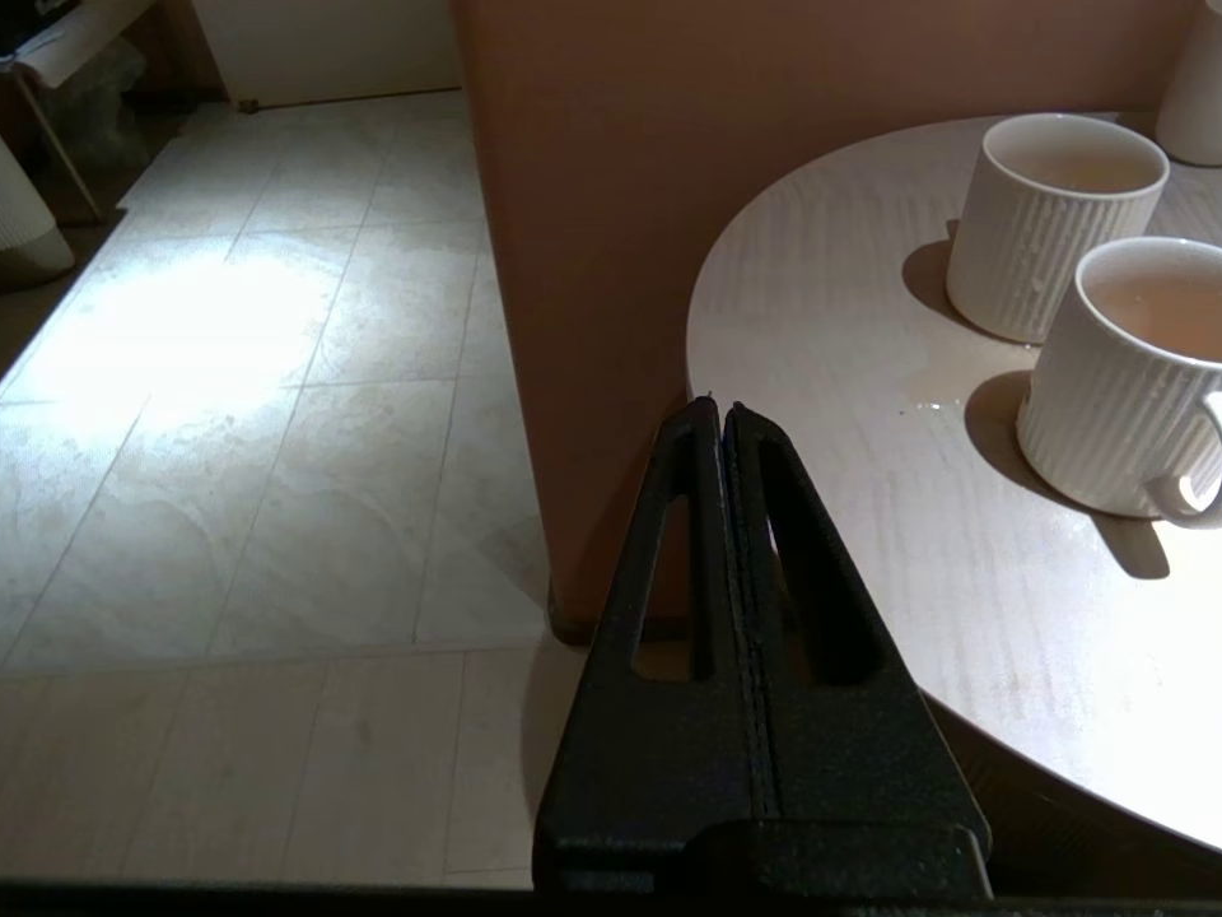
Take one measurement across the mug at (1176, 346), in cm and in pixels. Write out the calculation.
Physical span ≈ 12.5 cm
Edge pixels: (1105, 511), (1220, 248)
Span in pixels = sqrt((1220 - 1105)^2 + (511 - 248)^2) = 287 px
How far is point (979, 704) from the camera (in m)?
0.315
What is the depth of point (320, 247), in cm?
210.9
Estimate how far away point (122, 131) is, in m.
2.421
